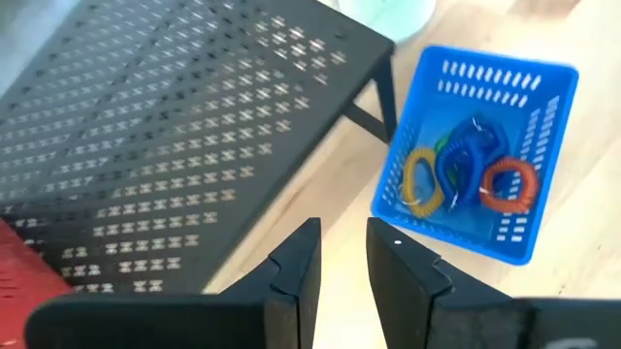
Question: how far left or right do the fingers have to go to be in line with the red basket at x=31, y=284
Measure in centimeters. Roughly is fine. Reply in plain English.
Answer: It's 16 cm to the left.

Question: How far is the blue basket at x=469, y=82 beyond where the jaws currently end, along the gripper axis? Measure in centimeters. Roughly is fine. Reply in plain English.
Answer: Still 19 cm.

Question: For a straight-on approach to the blue basket at x=469, y=82, what lateral and vertical repositioning does the gripper need first? Measure in centimeters. Roughly is fine. Reply in plain English.
Answer: 13 cm to the right and 4 cm up should do it.

Question: From the gripper's perspective, how far above or below its aim is the red basket at x=31, y=284? Measure in centimeters. Roughly is fine. Reply in plain English.
Answer: You need 6 cm down.

